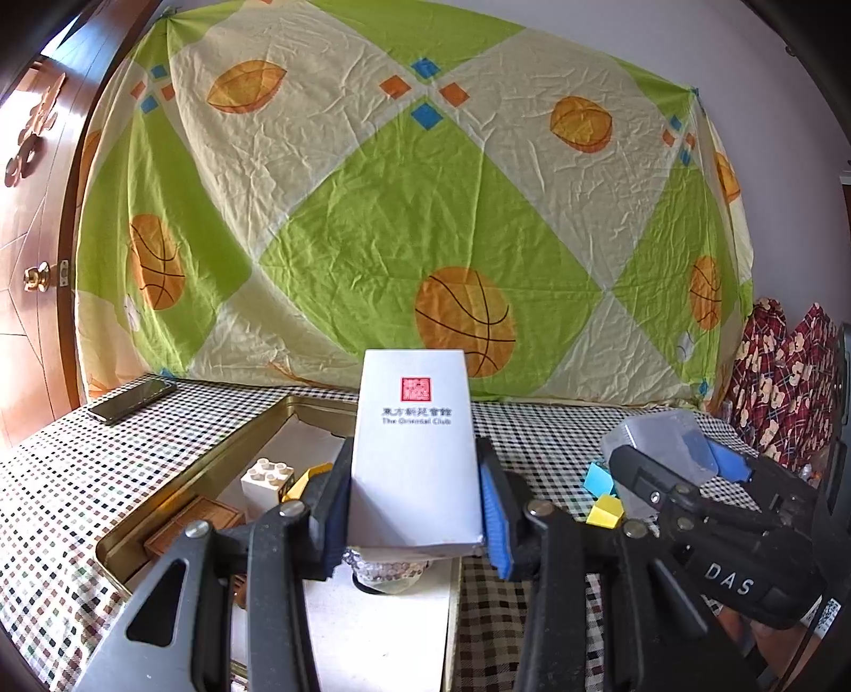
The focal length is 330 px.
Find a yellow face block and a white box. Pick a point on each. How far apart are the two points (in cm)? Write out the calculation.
Yellow face block: pixel (607, 510), depth ≈ 22.6 cm
White box: pixel (415, 505), depth ≈ 9.1 cm
Difference in the image plane ≈ 18.6 cm
Depth difference = 22.6 - 9.1 = 13.5 cm
Straight-line distance = √(difference in the image plane² + depth difference²) = √(18.6² + 13.5²) = 23.0 cm
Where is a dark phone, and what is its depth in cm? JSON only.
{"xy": [140, 397], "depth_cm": 35.5}
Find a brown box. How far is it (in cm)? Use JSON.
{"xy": [219, 515], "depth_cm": 18.3}
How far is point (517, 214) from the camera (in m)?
0.425
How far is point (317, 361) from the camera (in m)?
0.488
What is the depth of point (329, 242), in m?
0.414
